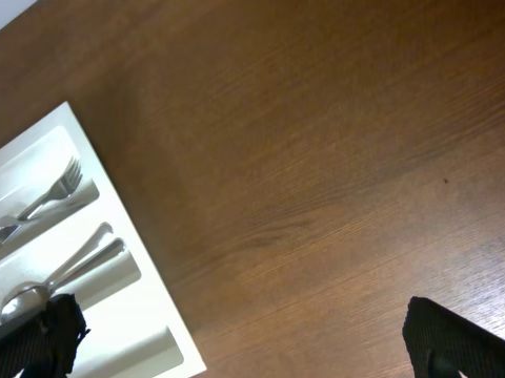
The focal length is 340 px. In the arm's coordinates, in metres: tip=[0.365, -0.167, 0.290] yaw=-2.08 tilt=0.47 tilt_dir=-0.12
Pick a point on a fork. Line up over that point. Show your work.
Fork: at (66, 184)
Where the gripper would land: (290, 219)
Error right in the picture ~ -0.282 m
Error up in the picture ~ 0.040 m
Picture right, in the arm's axes = (cos(yaw), sin(yaw)) = (cos(-2.08), sin(-2.08)) = (-0.487, -0.873)
Picture up, in the arm's axes = (-sin(yaw), cos(yaw)) = (0.873, -0.487)
Move = error right * picture right + error up * picture up = -0.282 * (-0.487, -0.873) + 0.040 * (0.873, -0.487) = (0.172, 0.227) m
New position = tip + move = (0.365, -0.167) + (0.172, 0.227) = (0.537, 0.060) m
Distance to move = sqrt(0.172**2 + 0.227**2) = 0.285 m
Already lined up (within 0.02 m)? 0.285 >= 0.02, so no
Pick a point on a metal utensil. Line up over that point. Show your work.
Metal utensil: at (31, 295)
Where the gripper would land: (290, 219)
Error right in the picture ~ -0.330 m
Error up in the picture ~ -0.104 m
Picture right, in the arm's axes = (cos(yaw), sin(yaw)) = (cos(-2.08), sin(-2.08)) = (-0.487, -0.873)
Picture up, in the arm's axes = (-sin(yaw), cos(yaw)) = (0.873, -0.487)
Move = error right * picture right + error up * picture up = -0.330 * (-0.487, -0.873) + (-0.104) * (0.873, -0.487) = (0.070, 0.339) m
New position = tip + move = (0.365, -0.167) + (0.070, 0.339) = (0.435, 0.172) m
Distance to move = sqrt(0.070**2 + 0.339**2) = 0.346 m
Already lined up (within 0.02 m)? 0.346 >= 0.02, so no
